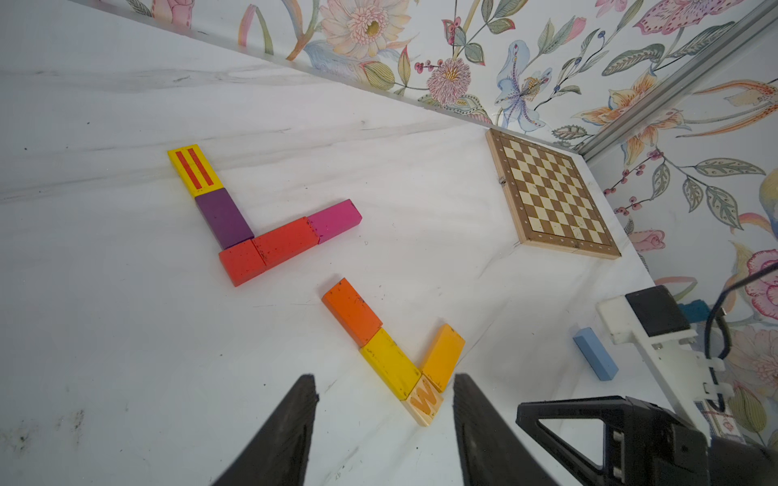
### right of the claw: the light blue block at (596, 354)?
yes

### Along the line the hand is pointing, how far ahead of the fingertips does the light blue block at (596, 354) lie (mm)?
202

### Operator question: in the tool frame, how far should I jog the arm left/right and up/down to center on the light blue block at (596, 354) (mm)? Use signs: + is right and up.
289, -214

